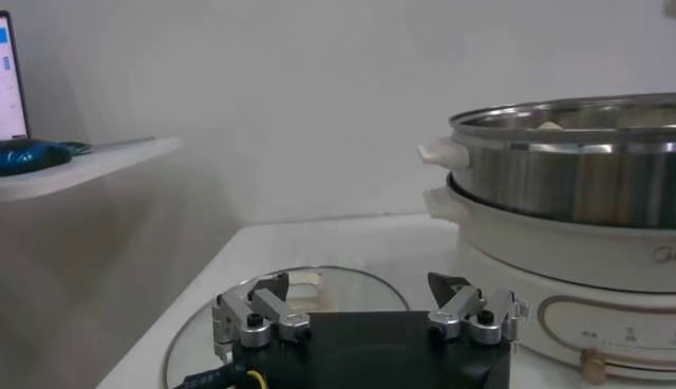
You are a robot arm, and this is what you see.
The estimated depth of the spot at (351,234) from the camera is 66.3 cm.
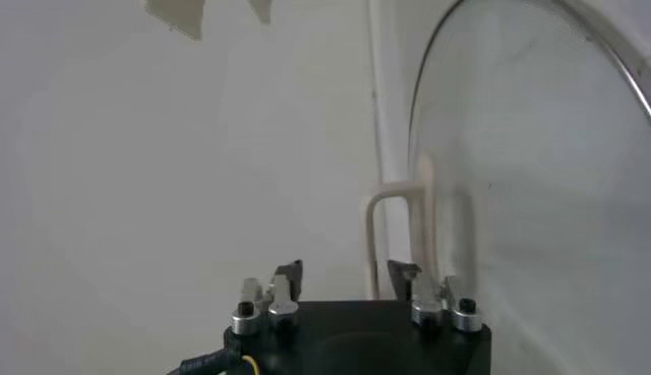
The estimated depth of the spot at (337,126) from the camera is 55.4 cm.
